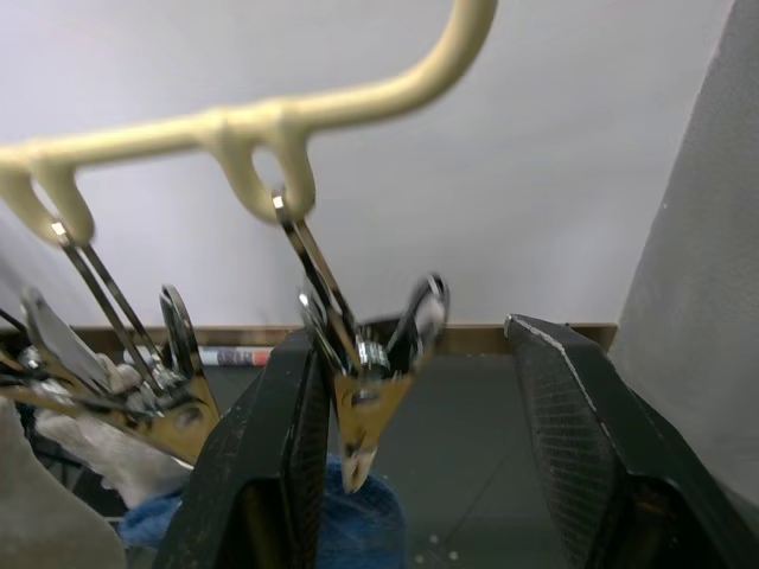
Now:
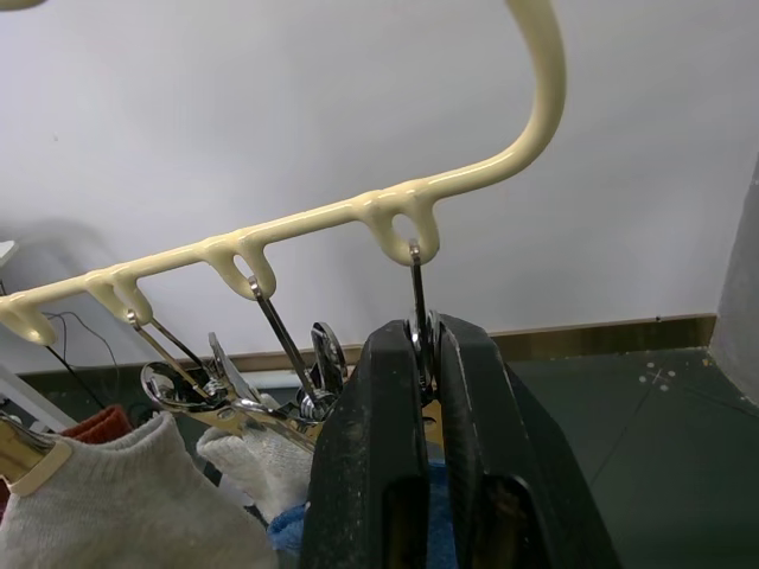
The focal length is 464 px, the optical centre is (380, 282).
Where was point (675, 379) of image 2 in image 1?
hidden
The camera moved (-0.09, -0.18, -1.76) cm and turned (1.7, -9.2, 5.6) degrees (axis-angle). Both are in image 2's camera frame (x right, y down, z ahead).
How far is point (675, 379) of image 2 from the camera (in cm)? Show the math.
In image 1: hidden, so can't triangulate
Depth ~ 88.1 cm
